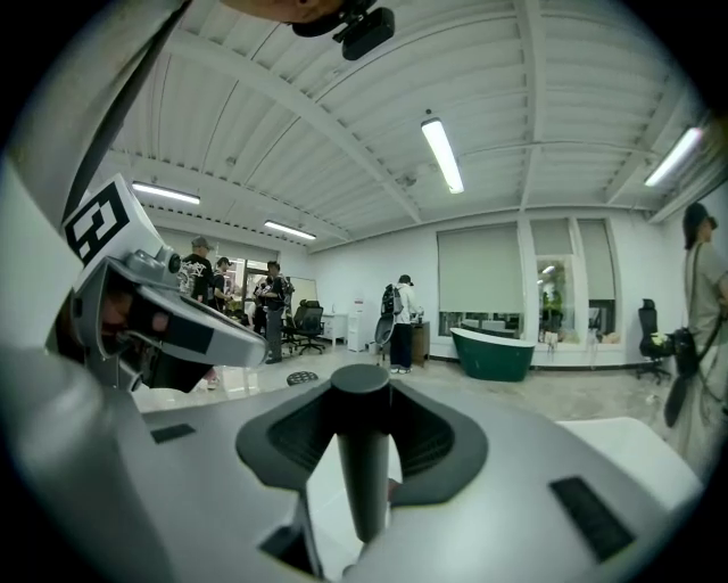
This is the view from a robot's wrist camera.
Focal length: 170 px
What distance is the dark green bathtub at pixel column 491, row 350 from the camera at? Looks like 76.3in.
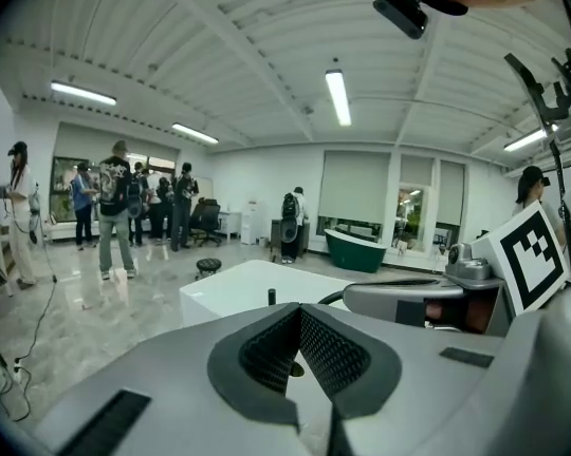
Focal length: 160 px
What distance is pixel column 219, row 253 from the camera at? Looks like 123.5in.
